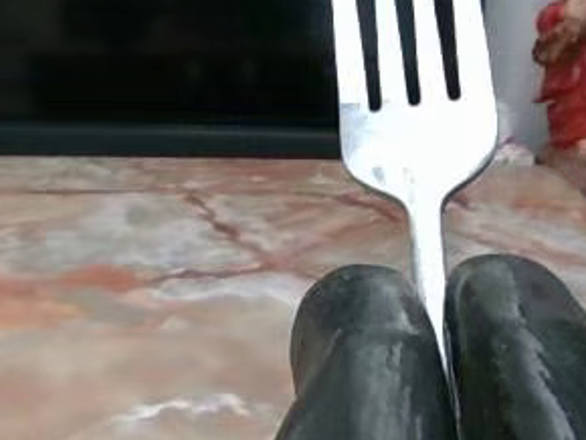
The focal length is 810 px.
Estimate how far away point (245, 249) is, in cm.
61.0
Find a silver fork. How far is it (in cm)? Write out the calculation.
Position in the image: (419, 150)
Endpoints: (340, 129), (497, 114)
Span in pixels = √((497 - 340)² + (129 - 114)²) = 158 px
Actual span ≈ 2.4 cm
Depth = focal length × actual span / span in pixels = 810 × 2.4 / 158 = 12.3 cm
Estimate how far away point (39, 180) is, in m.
0.79
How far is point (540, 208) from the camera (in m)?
0.74
